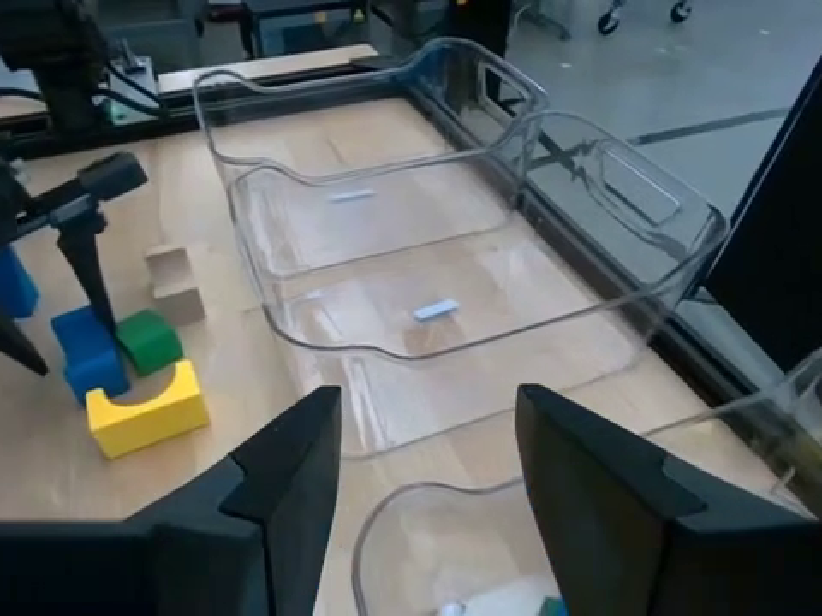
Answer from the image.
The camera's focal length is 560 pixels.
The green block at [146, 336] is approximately 31 mm in width.
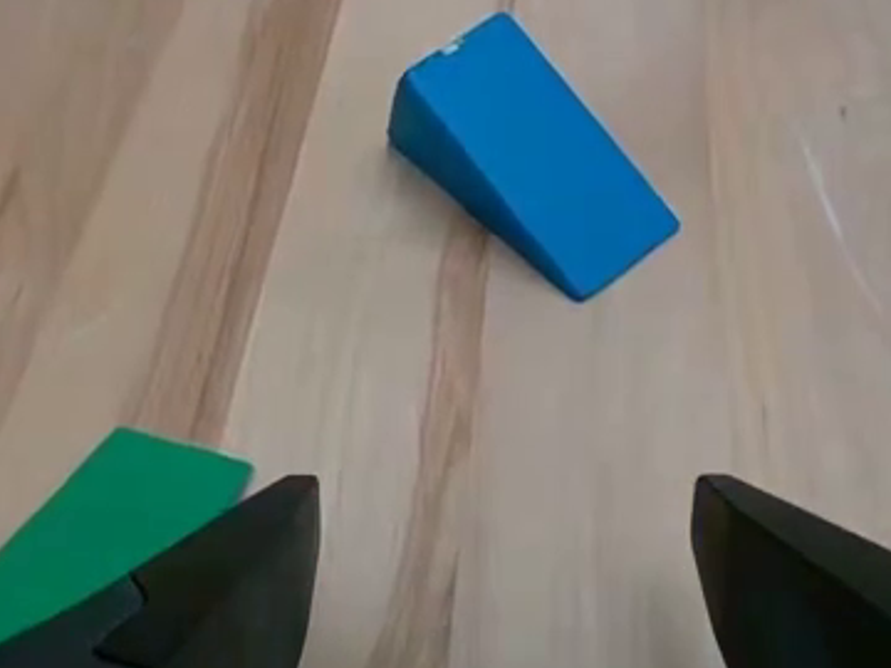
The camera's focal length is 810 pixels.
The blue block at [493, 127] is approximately 31 mm in width.
